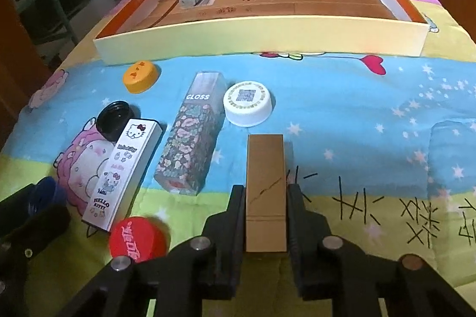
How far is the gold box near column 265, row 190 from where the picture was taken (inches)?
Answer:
4.4 in.
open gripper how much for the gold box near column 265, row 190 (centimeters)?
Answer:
1.8 cm.
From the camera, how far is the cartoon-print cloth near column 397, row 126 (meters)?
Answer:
0.152 m.
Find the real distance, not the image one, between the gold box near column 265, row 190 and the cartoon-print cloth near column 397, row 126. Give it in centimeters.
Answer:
9.7 cm.
